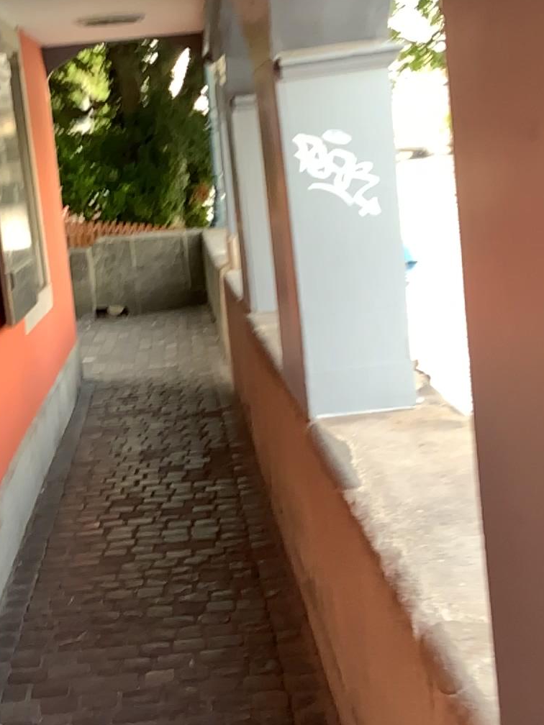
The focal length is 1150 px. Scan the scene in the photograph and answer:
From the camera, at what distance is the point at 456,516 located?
2126 mm

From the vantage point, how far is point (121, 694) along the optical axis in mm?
3096

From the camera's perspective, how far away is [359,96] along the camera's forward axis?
9.41 feet

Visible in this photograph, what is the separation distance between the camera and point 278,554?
12.7ft

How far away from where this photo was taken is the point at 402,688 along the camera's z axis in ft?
6.15

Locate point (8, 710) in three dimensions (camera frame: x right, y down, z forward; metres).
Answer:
(-0.70, 0.93, 3.04)

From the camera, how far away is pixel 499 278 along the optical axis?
3.53ft

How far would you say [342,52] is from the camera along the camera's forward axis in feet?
9.17

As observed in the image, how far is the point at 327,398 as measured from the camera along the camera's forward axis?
9.94 feet

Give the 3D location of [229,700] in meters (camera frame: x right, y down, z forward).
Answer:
(-0.11, 0.89, 3.04)

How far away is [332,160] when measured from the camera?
2.89m

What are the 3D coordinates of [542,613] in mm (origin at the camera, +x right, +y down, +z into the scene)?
(248, 231, 1073)
